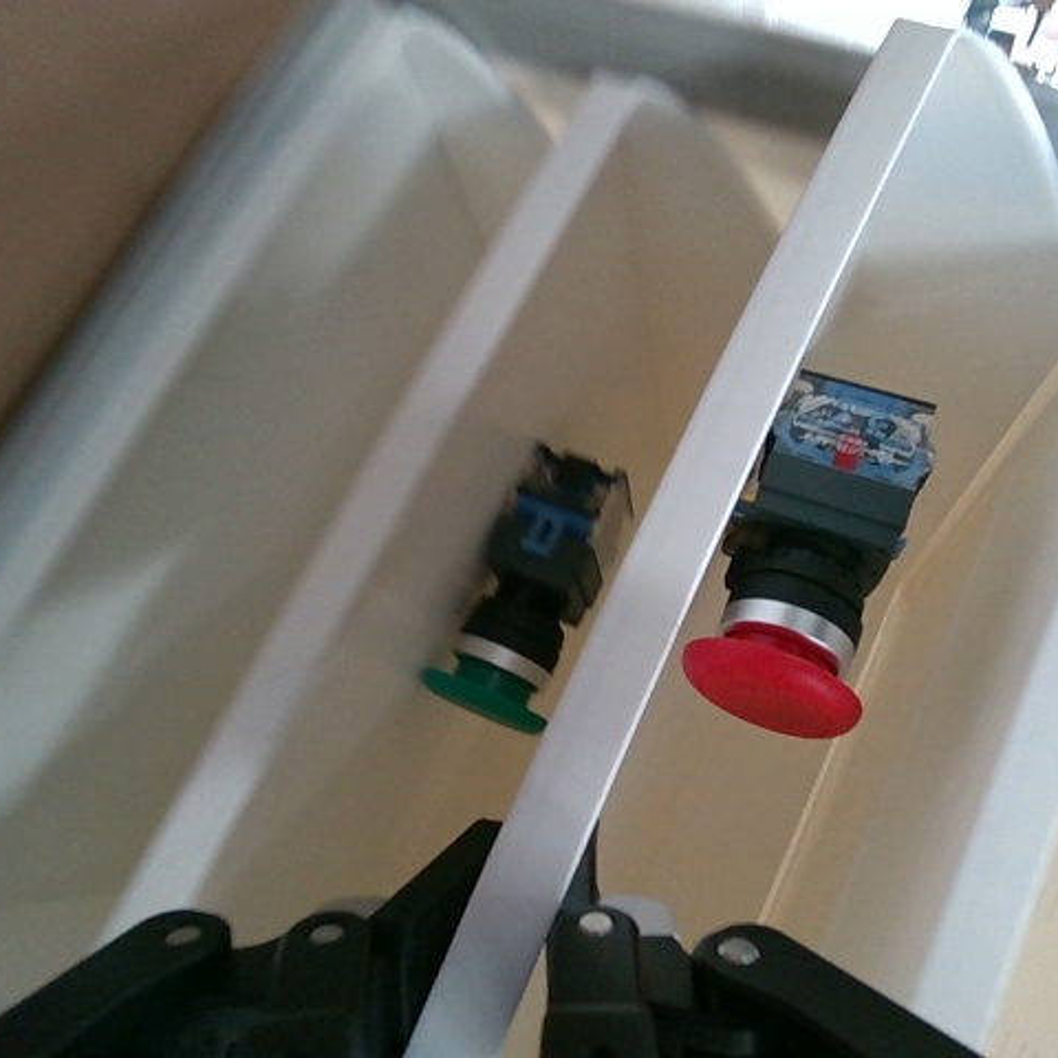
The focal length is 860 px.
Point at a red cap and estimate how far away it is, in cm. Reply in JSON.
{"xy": [763, 673], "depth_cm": 17.6}
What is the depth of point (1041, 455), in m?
0.208
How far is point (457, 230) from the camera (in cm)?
26.8
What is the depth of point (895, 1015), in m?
0.096
